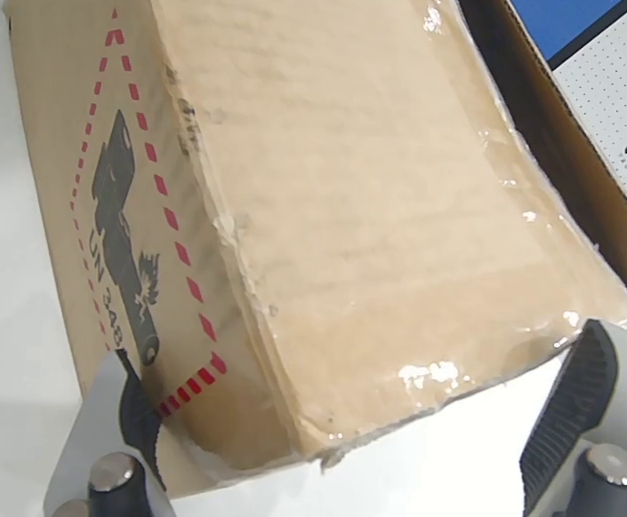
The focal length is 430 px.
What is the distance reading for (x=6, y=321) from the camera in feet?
0.67

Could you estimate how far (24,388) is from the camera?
0.19 metres

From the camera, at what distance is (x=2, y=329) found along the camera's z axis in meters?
0.20

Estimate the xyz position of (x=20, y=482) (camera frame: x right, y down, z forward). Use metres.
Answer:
(-0.119, 0.092, 0.175)

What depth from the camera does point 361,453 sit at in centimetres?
26.4

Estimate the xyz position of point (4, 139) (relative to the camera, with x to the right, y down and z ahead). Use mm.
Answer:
(-163, -60, 245)

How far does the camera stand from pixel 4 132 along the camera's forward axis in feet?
0.81

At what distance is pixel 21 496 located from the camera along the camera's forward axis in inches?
6.81

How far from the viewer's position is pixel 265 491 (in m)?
0.22

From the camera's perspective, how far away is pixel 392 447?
0.911ft

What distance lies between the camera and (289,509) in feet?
0.73

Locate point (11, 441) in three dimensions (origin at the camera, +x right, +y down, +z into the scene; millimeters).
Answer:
(-125, 76, 181)
